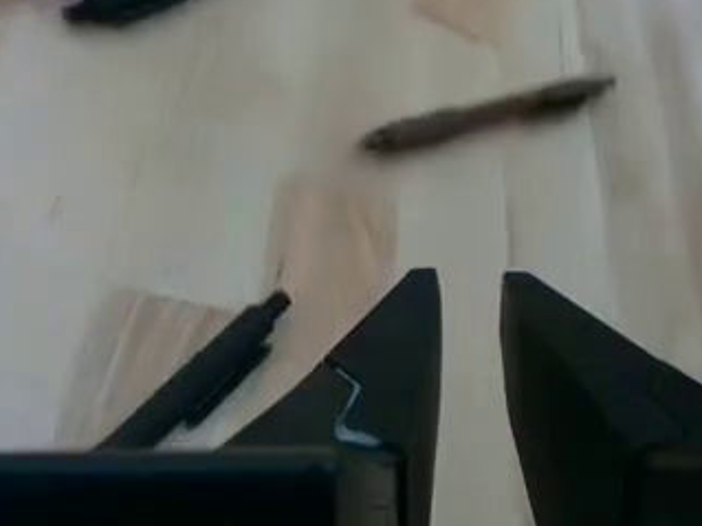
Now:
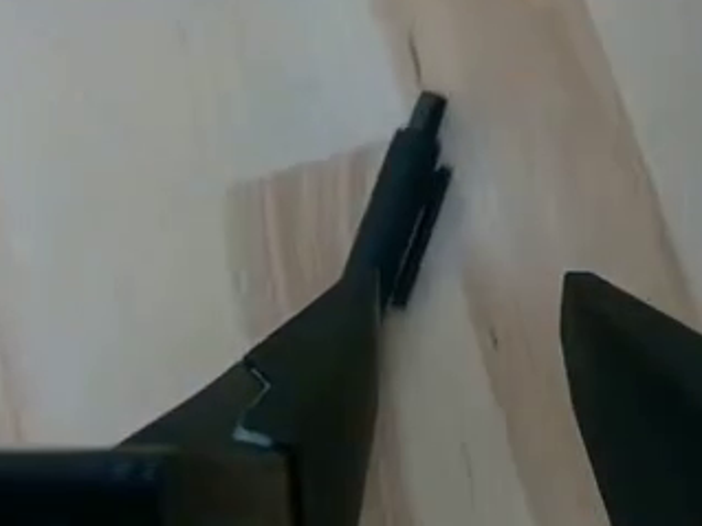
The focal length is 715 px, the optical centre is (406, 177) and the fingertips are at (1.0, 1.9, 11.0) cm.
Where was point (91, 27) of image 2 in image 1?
[75, 135]
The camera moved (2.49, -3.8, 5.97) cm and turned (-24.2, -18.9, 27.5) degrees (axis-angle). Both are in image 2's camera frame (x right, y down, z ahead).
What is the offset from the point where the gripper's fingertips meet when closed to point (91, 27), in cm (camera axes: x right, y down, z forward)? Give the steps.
In image 1: (75, 135)
Lens distortion: small
Without the rotation = (75, 135) rotated by (24.2, 18.9, -27.5) degrees = (258, -57)
Disparity in x = 258 - 91 = 167 px
Pixels from centre = 258 - 406 = -148 px
Depth = (focal length * move right - pixels from centre * move ahead) / disparity = (715 * 2.49 - (-148) * 5.97) / 167 = (1780.35 - (-883.56)) / 167 = 2663.91 / 167 = 16.0 cm
Right of the camera = (x - centre x) * depth / focal length = (91 - 406) * 16.0 / 715 = -7.0 cm
Down from the camera = (y - centre y) * depth / focal length = (27 - 177) * 16.0 / 715 = -3.4 cm
Offset = (right, down, depth) - fingertips = (-7.0, -3.4, 16.0) - (1.0, 1.9, 11.0) = (-8.0, -5.3, 5.0) cm
Is that point where the fingertips would close? no
